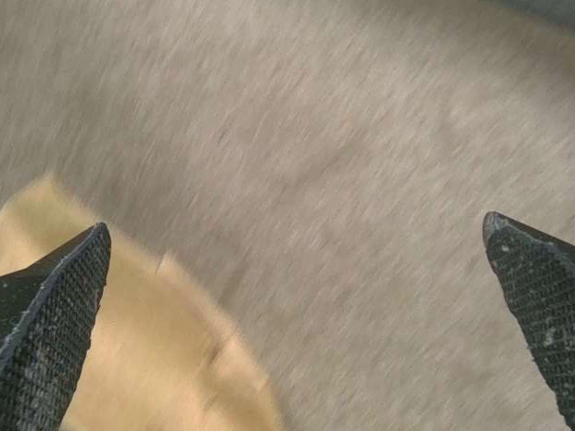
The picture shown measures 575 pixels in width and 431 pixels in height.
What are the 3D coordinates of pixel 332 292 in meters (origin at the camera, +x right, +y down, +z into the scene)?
(0.029, 0.038, 0.297)

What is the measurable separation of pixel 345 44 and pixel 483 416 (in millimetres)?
222

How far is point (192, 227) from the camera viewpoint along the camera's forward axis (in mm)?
299

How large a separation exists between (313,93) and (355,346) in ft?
0.48

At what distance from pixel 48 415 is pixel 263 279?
21.0cm

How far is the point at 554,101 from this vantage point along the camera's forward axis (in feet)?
1.18

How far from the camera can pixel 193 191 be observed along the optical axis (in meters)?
0.31

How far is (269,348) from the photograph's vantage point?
0.920 ft

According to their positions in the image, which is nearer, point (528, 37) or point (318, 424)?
point (318, 424)

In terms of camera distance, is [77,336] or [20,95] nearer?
[77,336]

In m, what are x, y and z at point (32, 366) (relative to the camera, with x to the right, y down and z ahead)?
(-0.048, 0.022, 0.081)

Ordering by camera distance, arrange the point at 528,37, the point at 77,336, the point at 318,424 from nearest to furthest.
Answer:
the point at 77,336, the point at 318,424, the point at 528,37

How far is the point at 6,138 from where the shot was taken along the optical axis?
11.68 inches

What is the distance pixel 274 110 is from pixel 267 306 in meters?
0.11

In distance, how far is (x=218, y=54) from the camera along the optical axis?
1.120 ft

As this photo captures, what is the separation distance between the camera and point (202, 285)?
0.943ft

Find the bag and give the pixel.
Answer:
(185, 389)

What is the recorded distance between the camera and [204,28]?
0.34 metres
